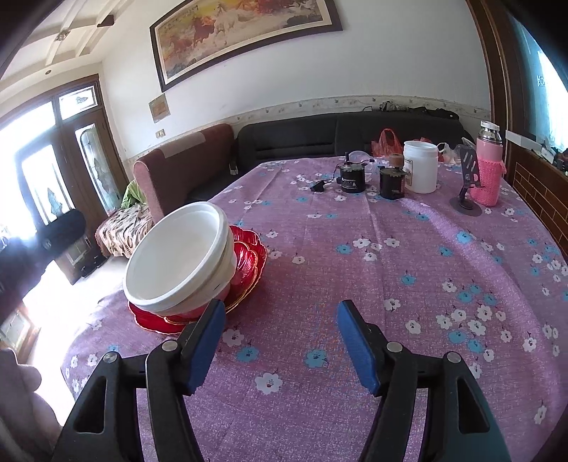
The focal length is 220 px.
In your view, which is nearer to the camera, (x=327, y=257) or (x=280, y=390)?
(x=280, y=390)

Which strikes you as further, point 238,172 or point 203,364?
point 238,172

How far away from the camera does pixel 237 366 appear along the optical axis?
0.194m

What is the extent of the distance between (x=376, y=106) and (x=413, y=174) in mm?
1357

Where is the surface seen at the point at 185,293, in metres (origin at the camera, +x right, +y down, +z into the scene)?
(-0.085, 0.043, 0.179)

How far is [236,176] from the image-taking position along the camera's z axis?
1594 mm

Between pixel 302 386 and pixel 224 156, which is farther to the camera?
pixel 224 156

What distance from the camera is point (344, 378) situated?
166 millimetres

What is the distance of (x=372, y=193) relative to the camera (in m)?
0.440

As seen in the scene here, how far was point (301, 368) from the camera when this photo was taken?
184 mm

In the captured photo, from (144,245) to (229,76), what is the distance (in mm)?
1963

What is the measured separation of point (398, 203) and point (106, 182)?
3.477 meters

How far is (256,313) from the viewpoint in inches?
9.82

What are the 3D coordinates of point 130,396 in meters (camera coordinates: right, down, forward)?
(-0.055, 0.056, 0.051)

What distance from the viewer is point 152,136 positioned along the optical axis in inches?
84.16

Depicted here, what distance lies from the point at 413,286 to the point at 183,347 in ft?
0.841

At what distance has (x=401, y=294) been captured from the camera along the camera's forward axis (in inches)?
8.87
